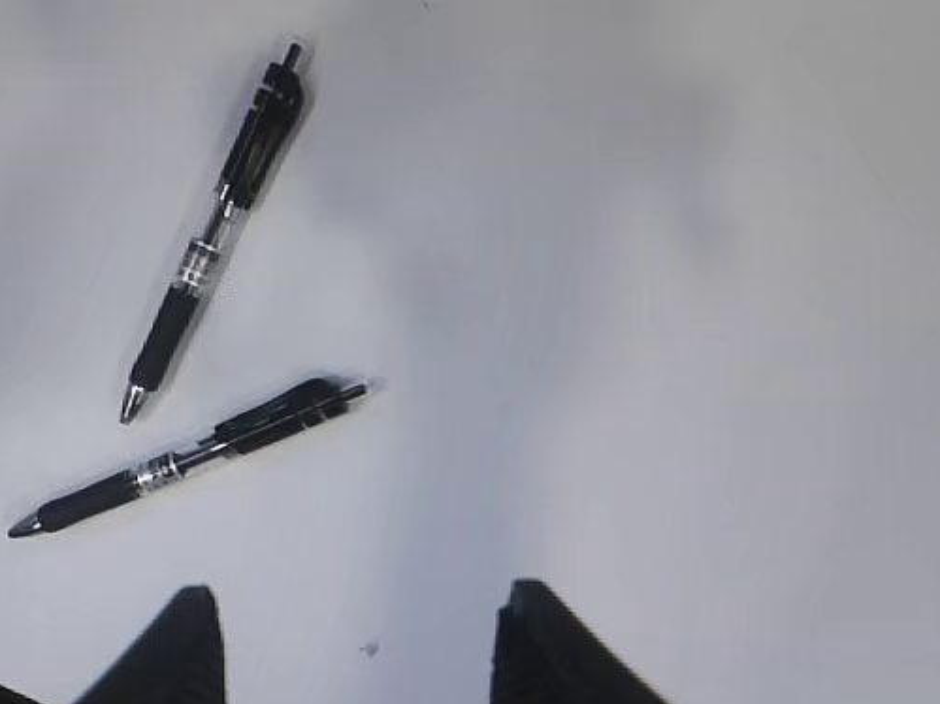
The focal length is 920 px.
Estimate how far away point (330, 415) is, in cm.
32.7
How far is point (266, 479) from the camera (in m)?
0.342
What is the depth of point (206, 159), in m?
0.335
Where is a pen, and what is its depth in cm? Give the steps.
Pixel: (275, 104)
Edges: (136, 415), (301, 51)
Size in the image = sqrt((301 - 136)**2 + (415 - 51)**2) = 400 px
Actual size ~ 14.3 cm
Depth = focal length * actual size / size in the image = 920 * 14.3 / 400 = 32.9 cm
